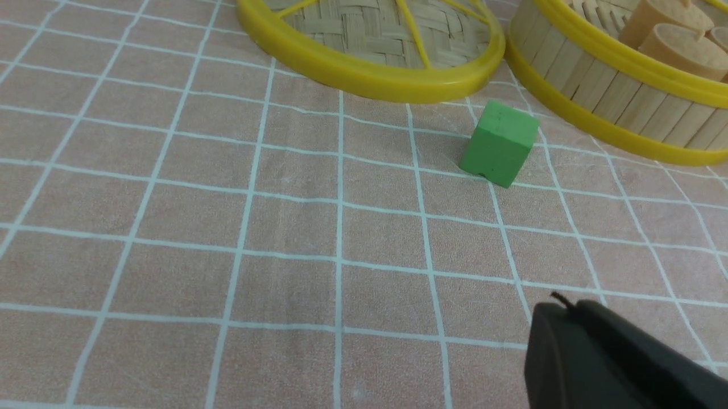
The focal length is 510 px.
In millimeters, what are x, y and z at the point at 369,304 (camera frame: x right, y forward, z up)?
(1, 247, -45)

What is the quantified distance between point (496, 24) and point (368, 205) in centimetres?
25.5

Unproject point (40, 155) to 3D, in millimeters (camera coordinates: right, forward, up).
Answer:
(-170, 268, 29)

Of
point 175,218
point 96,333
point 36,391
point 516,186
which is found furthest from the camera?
point 516,186

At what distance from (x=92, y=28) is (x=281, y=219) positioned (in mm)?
208

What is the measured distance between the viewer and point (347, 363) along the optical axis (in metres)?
0.22

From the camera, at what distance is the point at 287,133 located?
0.32 m

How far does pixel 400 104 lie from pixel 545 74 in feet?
0.42

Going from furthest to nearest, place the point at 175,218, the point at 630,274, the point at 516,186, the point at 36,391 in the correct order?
the point at 516,186, the point at 630,274, the point at 175,218, the point at 36,391

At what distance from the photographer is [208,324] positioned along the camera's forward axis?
222mm

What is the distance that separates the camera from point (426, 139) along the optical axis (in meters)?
0.35

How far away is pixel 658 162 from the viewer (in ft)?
1.29

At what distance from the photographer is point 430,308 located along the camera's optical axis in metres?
0.25

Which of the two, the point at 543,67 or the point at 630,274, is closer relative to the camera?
the point at 630,274

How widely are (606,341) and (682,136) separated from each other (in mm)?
349

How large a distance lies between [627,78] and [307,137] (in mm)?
231

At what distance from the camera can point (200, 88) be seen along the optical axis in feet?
1.10

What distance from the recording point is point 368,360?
0.23 m

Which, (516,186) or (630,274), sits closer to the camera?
(630,274)

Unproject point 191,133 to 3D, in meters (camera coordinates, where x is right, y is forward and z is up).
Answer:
(-0.104, 0.304, 0.046)

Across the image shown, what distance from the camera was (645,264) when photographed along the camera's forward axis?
30.8 centimetres

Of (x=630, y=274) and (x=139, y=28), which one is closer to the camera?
(x=630, y=274)

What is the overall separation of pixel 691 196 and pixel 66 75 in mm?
424
